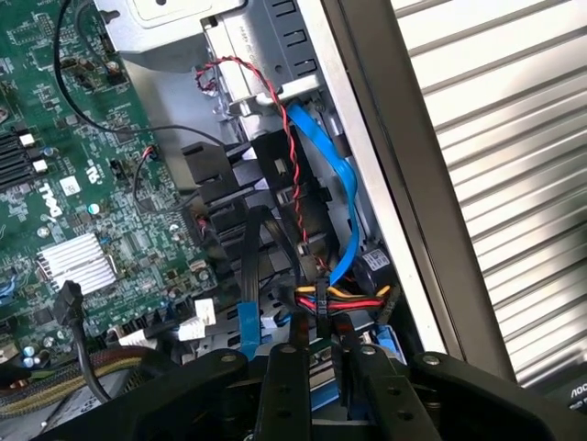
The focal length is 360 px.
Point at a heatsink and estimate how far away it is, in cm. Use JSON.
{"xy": [78, 260], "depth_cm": 28.5}
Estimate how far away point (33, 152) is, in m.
0.264
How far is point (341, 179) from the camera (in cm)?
18.2
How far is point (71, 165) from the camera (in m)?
0.287
